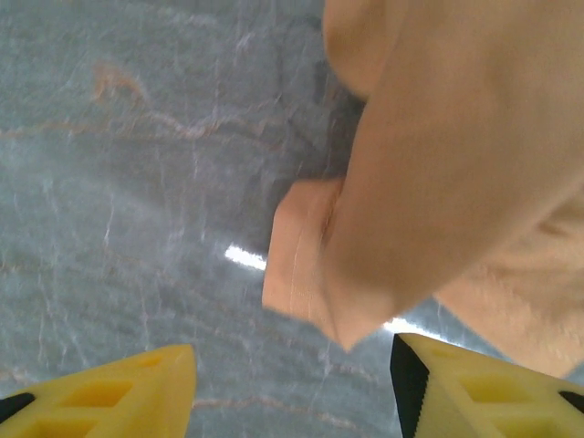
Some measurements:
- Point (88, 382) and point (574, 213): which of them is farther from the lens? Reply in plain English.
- It would be point (574, 213).
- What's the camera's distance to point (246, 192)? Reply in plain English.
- It's roughly 11.8 cm from the lens.
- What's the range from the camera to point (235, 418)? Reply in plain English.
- The depth is 15.4 cm.
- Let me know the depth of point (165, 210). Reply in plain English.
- Its depth is about 12.7 cm.
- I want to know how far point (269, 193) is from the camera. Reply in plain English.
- Depth: 11.7 cm.
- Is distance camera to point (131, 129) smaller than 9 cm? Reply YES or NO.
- NO
